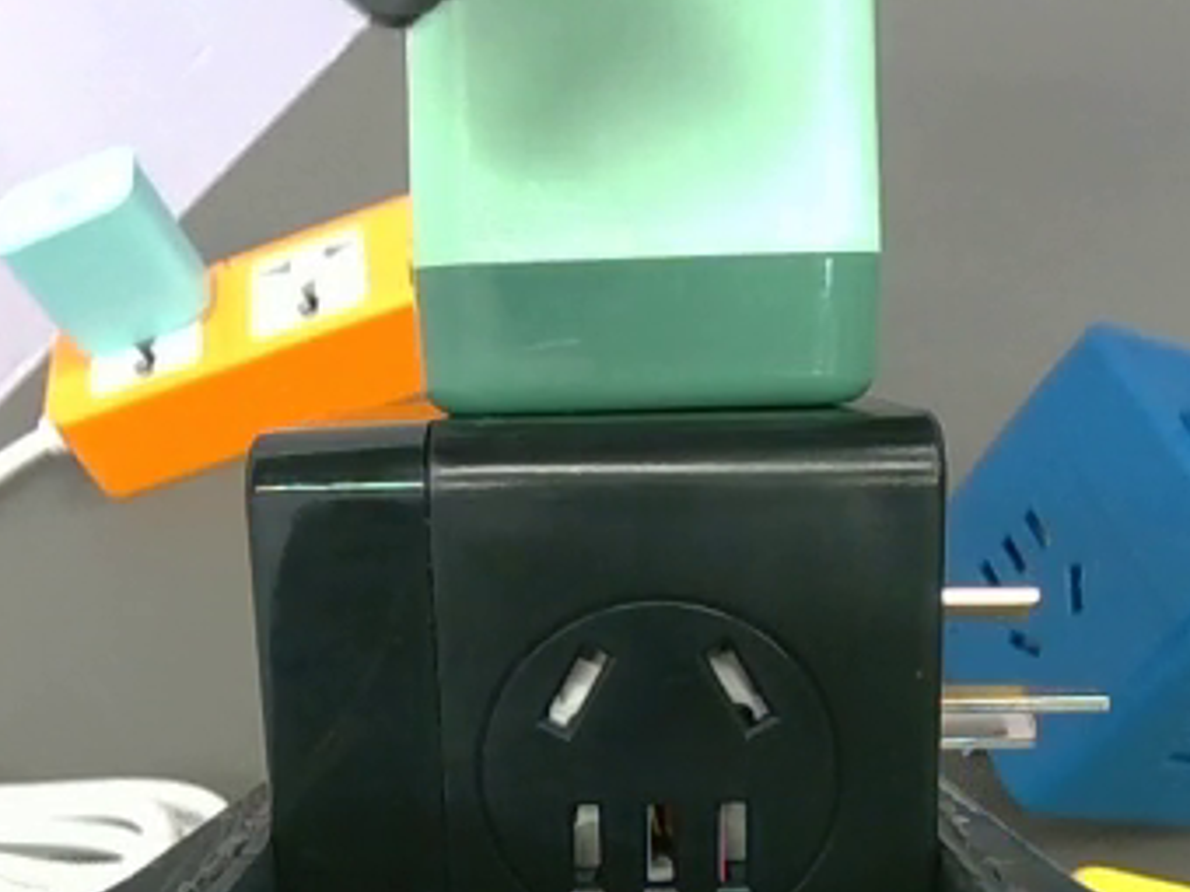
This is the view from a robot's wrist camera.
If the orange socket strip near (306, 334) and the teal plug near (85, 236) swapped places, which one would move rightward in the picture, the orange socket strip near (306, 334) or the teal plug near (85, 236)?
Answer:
the teal plug
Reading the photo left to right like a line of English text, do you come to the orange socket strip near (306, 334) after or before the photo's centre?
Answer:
before
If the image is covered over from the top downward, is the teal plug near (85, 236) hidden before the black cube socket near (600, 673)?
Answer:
yes
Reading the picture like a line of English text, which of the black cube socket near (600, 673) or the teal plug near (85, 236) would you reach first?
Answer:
the teal plug
